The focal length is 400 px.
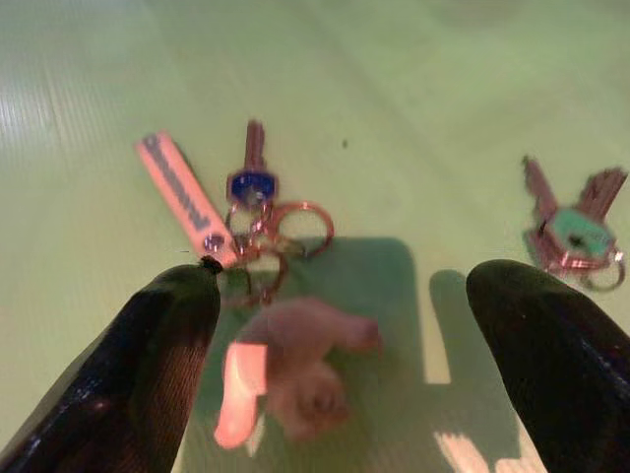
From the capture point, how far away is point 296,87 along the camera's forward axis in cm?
20.5

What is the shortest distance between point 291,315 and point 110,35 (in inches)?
8.76

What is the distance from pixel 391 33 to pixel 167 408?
8.56 inches

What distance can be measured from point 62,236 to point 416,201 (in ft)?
0.489

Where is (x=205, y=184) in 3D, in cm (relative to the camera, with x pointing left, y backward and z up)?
(5.0, -17.5, 2.3)

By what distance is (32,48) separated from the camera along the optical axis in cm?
24.2

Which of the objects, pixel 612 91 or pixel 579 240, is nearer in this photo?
pixel 579 240

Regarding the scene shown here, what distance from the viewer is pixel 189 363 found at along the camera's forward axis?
0.079m

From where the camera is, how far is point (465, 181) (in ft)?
0.556

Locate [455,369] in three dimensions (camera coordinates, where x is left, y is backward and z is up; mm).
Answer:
(-44, -132, -43)

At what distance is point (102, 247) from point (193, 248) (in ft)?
0.127

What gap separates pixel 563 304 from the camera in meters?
0.072

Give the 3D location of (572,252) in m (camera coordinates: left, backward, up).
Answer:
(-0.085, -0.135, -0.005)

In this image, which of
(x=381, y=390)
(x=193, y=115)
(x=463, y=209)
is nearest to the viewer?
(x=381, y=390)

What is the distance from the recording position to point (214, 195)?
0.172 m

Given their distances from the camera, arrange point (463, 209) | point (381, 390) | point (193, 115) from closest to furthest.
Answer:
point (381, 390), point (463, 209), point (193, 115)

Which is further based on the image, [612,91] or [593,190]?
[612,91]

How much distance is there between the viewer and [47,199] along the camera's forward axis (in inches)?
7.15

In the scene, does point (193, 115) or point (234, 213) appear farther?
point (193, 115)

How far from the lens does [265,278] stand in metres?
0.147

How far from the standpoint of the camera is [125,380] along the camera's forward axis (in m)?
0.061

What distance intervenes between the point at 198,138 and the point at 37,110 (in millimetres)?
100

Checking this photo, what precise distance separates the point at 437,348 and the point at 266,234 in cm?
7.3
